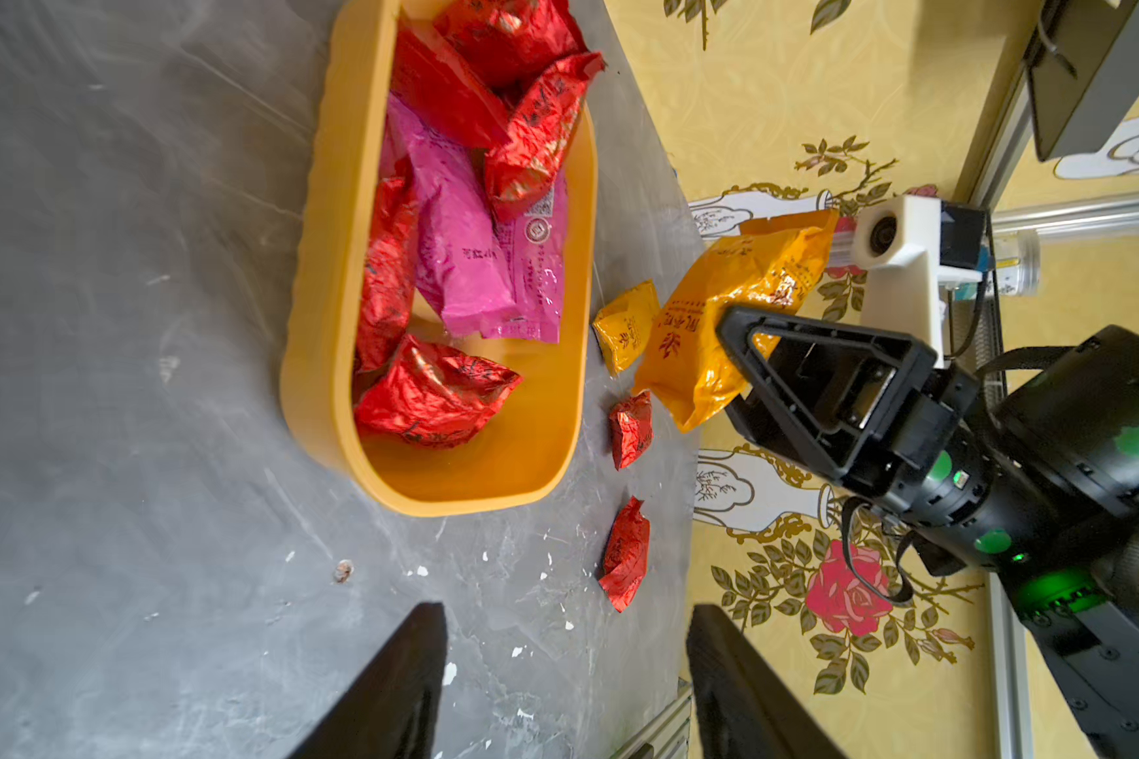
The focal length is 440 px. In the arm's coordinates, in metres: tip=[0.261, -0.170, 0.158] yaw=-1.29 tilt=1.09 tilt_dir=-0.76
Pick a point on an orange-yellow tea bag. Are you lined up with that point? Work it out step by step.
Orange-yellow tea bag: pixel (764, 270)
Where the gripper would land if lowered vertically: (231, 517)
Error right in the image ≈ 0.143 m
Error up in the image ≈ 0.098 m
Image right, in the arm's axes = (cos(yaw), sin(yaw)) = (cos(-1.29), sin(-1.29)) = (0.277, -0.961)
Image up, in the arm's axes = (-sin(yaw), cos(yaw)) = (0.961, 0.277)
Move = error right × image right + error up × image up = 0.143 × (0.277, -0.961) + 0.098 × (0.961, 0.277) = (0.134, -0.110) m
New position = tip + move = (0.261, -0.170) + (0.134, -0.110) = (0.395, -0.280) m
Length of the move = √(0.134² + (-0.110)²) = 0.173 m
Lined up (within 0.02 m)? 0.173 ≥ 0.02, so no
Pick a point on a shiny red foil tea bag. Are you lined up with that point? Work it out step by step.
Shiny red foil tea bag: pixel (629, 537)
Where the gripper would land if lowered vertically: (231, 517)
Error right in the image ≈ 0.351 m
Error up in the image ≈ -0.104 m
Image right, in the arm's axes = (cos(yaw), sin(yaw)) = (cos(-1.29), sin(-1.29)) = (0.277, -0.961)
Image up, in the arm's axes = (-sin(yaw), cos(yaw)) = (0.961, 0.277)
Move = error right × image right + error up × image up = 0.351 × (0.277, -0.961) + (-0.104) × (0.961, 0.277) = (-0.003, -0.366) m
New position = tip + move = (0.261, -0.170) + (-0.003, -0.366) = (0.258, -0.536) m
Length of the move = √((-0.003)² + (-0.366)²) = 0.366 m
Lined up (within 0.02 m)? 0.366 ≥ 0.02, so no
